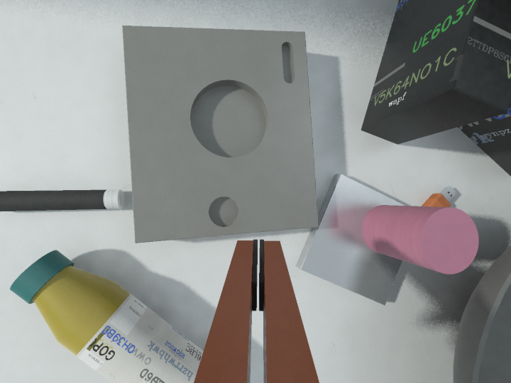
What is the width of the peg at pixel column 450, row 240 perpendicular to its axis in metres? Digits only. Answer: 0.04
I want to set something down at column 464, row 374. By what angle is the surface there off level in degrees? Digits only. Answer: 68
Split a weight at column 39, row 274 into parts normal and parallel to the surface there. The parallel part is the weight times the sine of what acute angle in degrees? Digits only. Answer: 26
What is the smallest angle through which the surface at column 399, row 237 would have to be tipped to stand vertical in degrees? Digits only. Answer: 0
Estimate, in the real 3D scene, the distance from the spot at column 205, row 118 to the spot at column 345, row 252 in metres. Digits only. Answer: 0.14
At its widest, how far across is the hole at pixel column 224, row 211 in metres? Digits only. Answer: 0.02
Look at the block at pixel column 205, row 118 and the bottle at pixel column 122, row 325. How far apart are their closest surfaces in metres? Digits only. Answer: 0.03
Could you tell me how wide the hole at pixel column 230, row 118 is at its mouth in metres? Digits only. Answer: 0.05
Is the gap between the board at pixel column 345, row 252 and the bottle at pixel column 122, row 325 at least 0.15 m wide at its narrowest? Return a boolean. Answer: false
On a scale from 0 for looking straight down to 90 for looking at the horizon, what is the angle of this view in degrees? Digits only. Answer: 10
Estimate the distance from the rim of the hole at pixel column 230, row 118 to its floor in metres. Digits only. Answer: 0.01
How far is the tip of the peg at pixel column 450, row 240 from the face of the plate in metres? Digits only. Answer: 0.06
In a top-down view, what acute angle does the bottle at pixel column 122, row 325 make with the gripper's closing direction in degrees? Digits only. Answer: 40
